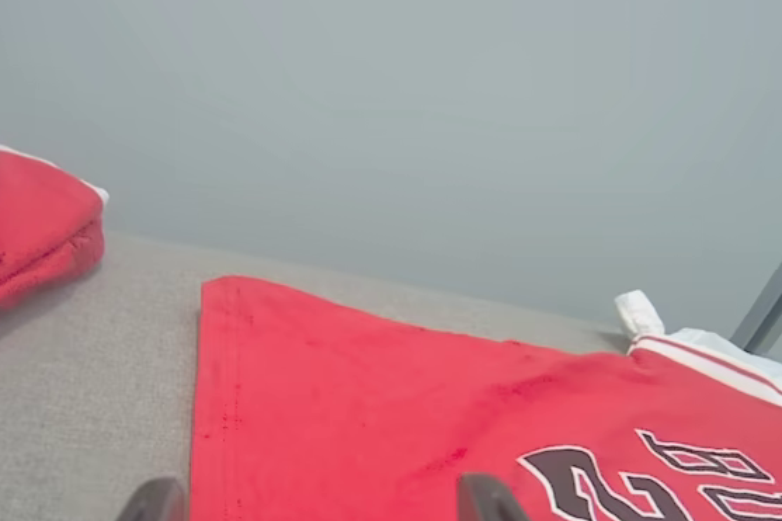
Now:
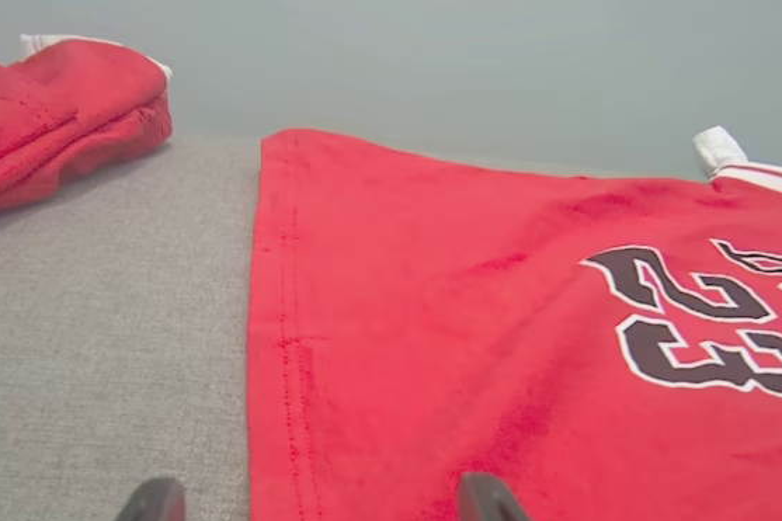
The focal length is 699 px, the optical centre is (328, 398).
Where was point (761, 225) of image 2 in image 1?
[679, 410]
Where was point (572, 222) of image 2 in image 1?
[508, 406]
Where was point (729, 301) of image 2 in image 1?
[655, 509]
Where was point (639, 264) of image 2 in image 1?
[575, 472]
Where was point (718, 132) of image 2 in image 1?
[638, 297]
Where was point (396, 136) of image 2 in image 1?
[325, 232]
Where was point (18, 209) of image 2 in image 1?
out of view
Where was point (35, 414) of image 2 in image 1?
out of view
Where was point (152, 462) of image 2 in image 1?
out of view
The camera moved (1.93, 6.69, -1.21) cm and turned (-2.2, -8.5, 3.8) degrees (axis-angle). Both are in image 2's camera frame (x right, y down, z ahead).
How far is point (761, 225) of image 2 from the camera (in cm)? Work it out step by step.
In image 1: (679, 410)
Lens distortion: small
Corrected for the turn = (679, 410) rotated by (2.2, 8.5, -3.8) degrees = (820, 354)
Disparity in y = 354 - 225 = 129 px
Pixels from centre = 354 - 398 = -44 px
Depth = (focal length · move down - pixels from centre · move ahead) / disparity = (699 · 6.69 - (-44) · (-1.21)) / 129 = (4676.31 - 53.24) / 129 = 4623.07 / 129 = 35.8 cm
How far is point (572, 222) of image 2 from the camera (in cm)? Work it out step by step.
In image 1: (508, 406)
Lens distortion: small
Corrected for the turn = (508, 406) rotated by (2.2, 8.5, -3.8) degrees = (623, 363)
Disparity in y = 363 - 222 = 141 px
Pixels from centre = 363 - 398 = -35 px
Depth = (focal length · move down - pixels from centre · move ahead) / disparity = (699 · 6.69 - (-35) · (-1.21)) / 141 = (4676.31 - 42.35) / 141 = 4633.96 / 141 = 32.9 cm
